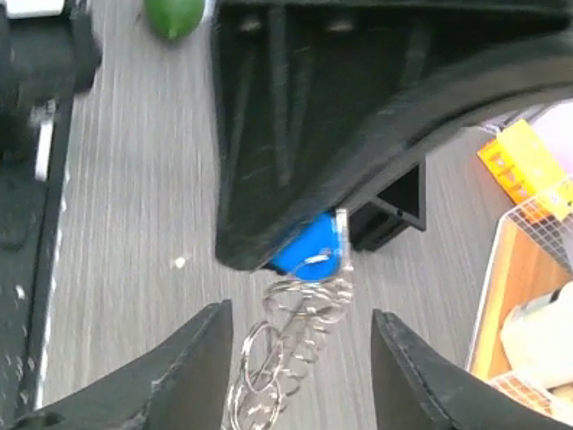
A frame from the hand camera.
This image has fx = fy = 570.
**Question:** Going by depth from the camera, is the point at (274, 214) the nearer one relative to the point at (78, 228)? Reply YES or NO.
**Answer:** YES.

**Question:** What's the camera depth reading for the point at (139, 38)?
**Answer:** Looks like 23.7 inches.

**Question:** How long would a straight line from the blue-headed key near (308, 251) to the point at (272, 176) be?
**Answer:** My estimate is 1.0 inches.

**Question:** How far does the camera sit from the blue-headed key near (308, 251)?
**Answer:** It's roughly 6.6 inches from the lens.

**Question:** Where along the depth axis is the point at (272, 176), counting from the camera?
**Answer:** It's 6.4 inches away.

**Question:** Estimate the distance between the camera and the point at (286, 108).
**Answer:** Approximately 6.1 inches.

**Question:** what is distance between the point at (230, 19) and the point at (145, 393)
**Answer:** roughly 4.2 inches

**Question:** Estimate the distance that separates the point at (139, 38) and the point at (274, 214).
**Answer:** Roughly 19.6 inches.

